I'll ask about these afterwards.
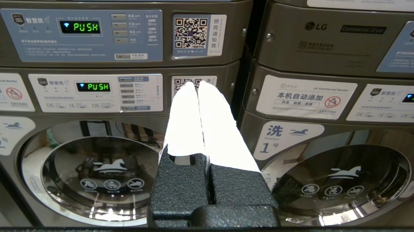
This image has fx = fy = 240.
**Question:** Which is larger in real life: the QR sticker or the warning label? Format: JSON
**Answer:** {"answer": "warning label"}

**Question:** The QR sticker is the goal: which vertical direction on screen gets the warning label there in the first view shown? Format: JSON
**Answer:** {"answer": "up"}

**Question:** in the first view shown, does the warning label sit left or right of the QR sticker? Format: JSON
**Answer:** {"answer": "right"}

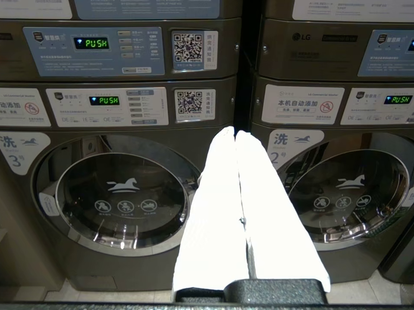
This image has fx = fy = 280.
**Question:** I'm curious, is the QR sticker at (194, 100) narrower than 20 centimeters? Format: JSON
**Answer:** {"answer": true}

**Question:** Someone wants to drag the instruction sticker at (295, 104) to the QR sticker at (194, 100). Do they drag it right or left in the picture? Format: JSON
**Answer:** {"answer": "left"}

